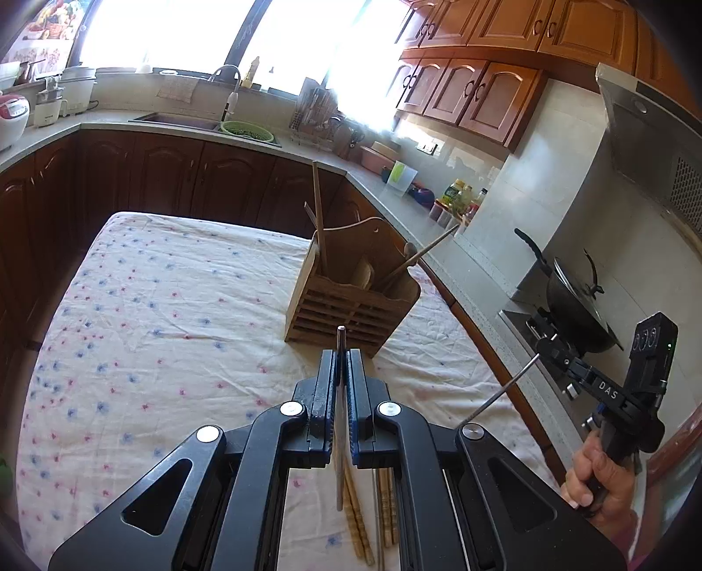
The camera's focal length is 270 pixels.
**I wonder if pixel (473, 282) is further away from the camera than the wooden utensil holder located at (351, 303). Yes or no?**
Yes

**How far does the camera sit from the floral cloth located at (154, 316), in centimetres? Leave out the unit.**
29.2

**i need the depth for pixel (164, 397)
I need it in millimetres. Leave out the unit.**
225

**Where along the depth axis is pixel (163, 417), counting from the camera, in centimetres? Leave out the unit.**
20.8

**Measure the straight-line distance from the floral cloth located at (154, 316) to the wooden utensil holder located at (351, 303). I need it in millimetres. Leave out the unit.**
260

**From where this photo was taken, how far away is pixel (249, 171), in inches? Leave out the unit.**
45.2

